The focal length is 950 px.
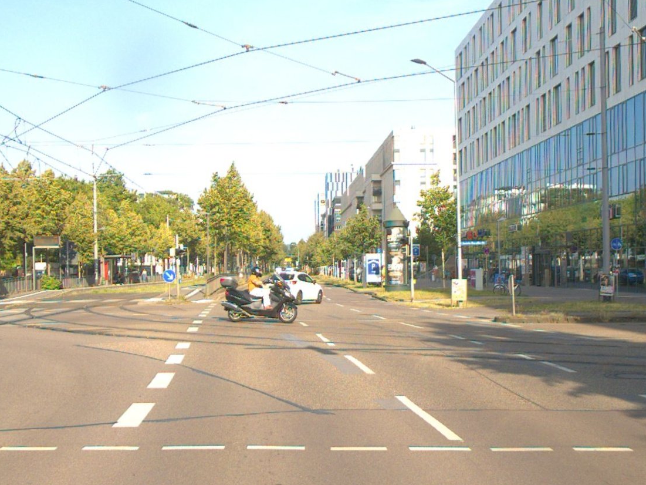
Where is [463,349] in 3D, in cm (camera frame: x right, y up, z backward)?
(259, -188, -1737)

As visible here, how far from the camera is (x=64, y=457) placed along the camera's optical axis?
7606mm

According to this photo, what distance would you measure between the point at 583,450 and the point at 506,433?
88cm

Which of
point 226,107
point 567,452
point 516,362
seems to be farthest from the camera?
point 226,107

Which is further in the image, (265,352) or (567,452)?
(265,352)

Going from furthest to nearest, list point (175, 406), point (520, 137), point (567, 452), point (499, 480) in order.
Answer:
point (520, 137) > point (175, 406) > point (567, 452) > point (499, 480)

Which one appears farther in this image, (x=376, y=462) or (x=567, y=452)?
(x=567, y=452)

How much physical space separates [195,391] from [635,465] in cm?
583

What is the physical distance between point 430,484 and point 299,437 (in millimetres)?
2121

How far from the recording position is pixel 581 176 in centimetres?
6397

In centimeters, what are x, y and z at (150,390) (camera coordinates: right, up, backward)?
(-215, -176, -1175)

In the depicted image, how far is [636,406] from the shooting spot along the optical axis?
1050 centimetres

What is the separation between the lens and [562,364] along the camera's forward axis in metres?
14.5

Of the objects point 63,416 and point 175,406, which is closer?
point 63,416

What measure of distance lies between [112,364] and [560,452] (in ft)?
28.9

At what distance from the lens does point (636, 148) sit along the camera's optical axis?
54252 millimetres

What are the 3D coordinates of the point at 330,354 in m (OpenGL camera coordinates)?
(0.12, -1.84, -16.22)

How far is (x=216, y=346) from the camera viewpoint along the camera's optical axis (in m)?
18.2

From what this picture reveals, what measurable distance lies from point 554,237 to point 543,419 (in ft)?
206

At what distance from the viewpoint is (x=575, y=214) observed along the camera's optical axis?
65.4 m

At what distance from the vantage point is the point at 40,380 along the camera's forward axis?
12.7 metres

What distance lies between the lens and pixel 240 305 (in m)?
27.3

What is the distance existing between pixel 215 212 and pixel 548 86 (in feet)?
88.8
